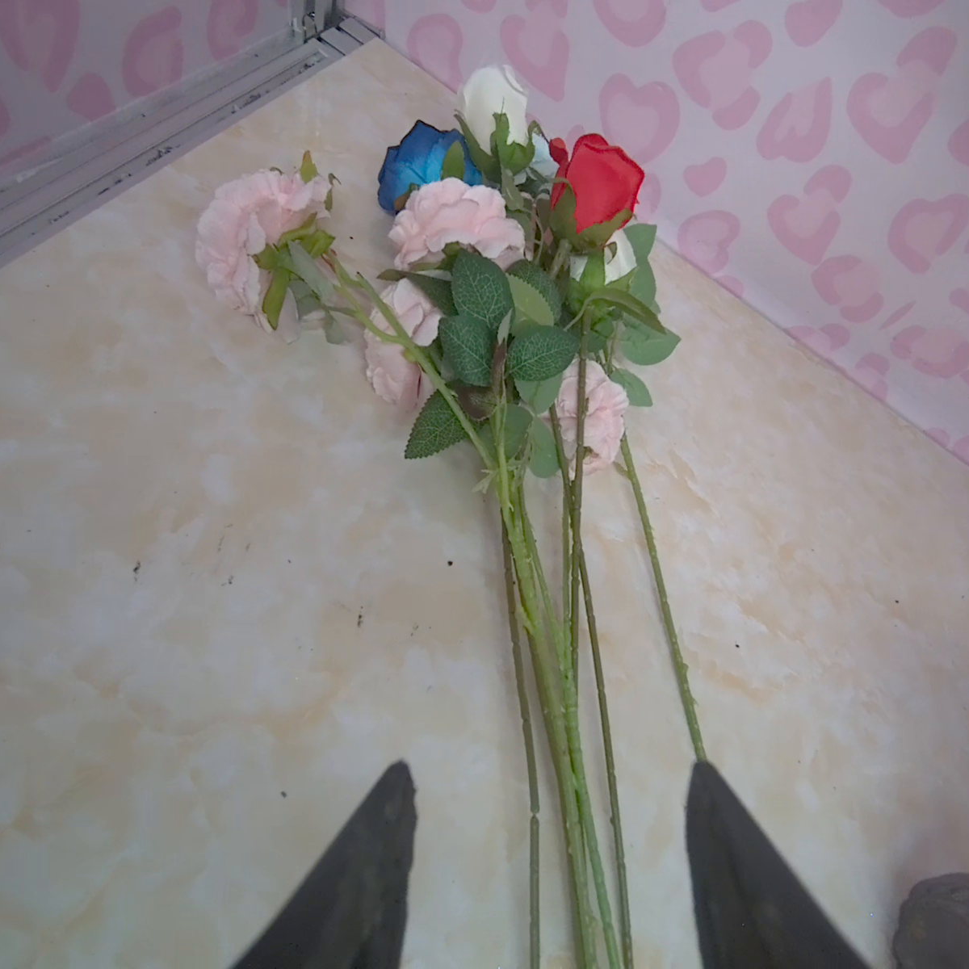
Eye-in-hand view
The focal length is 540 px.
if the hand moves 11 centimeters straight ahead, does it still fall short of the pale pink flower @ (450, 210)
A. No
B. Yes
B. Yes
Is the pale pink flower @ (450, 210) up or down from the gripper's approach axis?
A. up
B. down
A. up
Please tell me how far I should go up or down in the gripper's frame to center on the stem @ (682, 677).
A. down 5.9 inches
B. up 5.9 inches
A. down 5.9 inches
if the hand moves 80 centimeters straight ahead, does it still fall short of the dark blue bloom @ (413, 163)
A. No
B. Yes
A. No
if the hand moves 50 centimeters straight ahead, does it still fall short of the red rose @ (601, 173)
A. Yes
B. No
B. No
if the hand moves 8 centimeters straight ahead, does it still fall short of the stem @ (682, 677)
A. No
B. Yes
B. Yes
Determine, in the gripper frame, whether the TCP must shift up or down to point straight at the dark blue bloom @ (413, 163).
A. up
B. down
A. up
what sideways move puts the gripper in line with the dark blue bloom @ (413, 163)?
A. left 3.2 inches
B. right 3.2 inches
A. left 3.2 inches
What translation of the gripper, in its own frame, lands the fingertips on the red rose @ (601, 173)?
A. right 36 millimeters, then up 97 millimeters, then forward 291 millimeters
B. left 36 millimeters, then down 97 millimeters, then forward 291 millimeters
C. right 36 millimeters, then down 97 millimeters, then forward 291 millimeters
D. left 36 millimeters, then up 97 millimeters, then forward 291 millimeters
A. right 36 millimeters, then up 97 millimeters, then forward 291 millimeters
